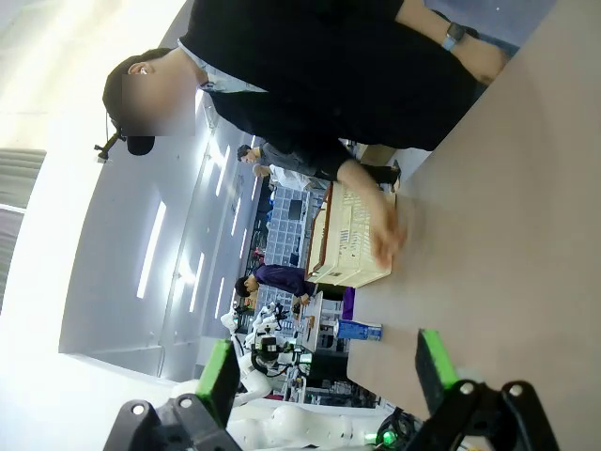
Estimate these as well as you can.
(1) Estimate how far from the lens the can at [359, 331] is.
Options: 93 cm | 26 cm | 49 cm | 175 cm
Solution: 93 cm
(2) Order the basket at [352, 240] and the spot at pixel [436, 322] by distance to the camera: which is closest?
Options: the basket at [352, 240] | the spot at pixel [436, 322]
Solution: the spot at pixel [436, 322]
(3) For this image, determine the depth of the spot at pixel [474, 334].
Options: 48 cm | 22 cm | 33 cm
Solution: 48 cm
